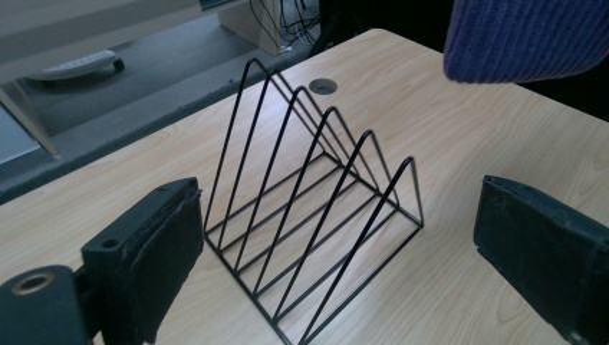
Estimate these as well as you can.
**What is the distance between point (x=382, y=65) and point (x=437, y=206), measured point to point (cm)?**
31.4cm

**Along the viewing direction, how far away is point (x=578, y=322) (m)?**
0.063m

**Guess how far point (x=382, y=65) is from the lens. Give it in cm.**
57.5cm

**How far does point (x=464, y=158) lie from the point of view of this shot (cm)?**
42.1cm

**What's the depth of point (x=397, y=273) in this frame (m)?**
0.318m

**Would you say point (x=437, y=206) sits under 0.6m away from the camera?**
yep

